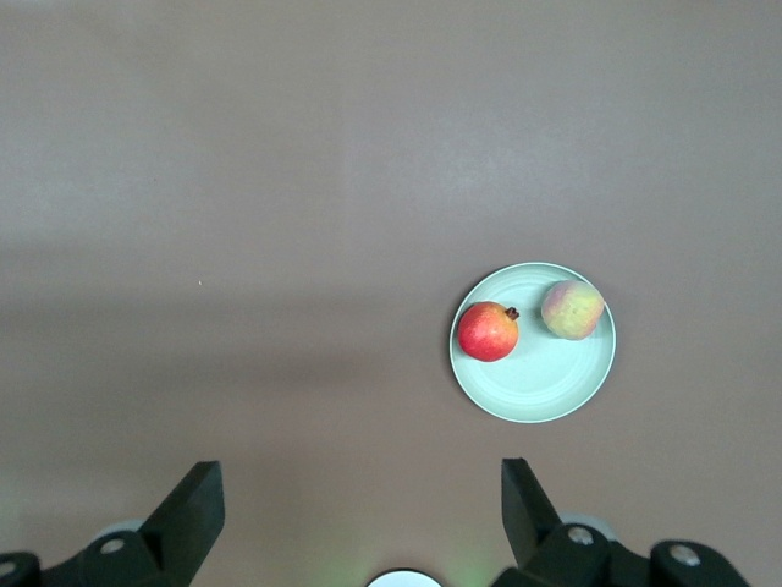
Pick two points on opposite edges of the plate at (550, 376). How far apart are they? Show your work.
True size ≈ 22.5 cm
Opposite edges: (450, 343), (615, 343)
Size in pixels = 615 - 450 = 165 px
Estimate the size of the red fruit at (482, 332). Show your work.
True size ≈ 7.8 cm
Opposite edges: (457, 332), (518, 332)
Size in pixels = 518 - 457 = 61 px
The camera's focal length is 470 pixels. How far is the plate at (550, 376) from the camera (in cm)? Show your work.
Depth = focal length · true size / size in pixels = 470 · 22.5 / 165 = 64.1 cm
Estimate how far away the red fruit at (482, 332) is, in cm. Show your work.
Depth = focal length · true size / size in pixels = 470 · 7.8 / 61 = 60.1 cm
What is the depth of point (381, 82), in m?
0.624
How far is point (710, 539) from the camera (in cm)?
70.1
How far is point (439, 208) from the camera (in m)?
0.646
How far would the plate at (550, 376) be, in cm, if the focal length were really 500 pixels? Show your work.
Depth = focal length · true size / size in pixels = 500 · 22.5 / 165 = 68.2 cm
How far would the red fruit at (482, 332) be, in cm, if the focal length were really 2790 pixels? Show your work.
Depth = focal length · true size / size in pixels = 2790 · 7.8 / 61 = 356.8 cm
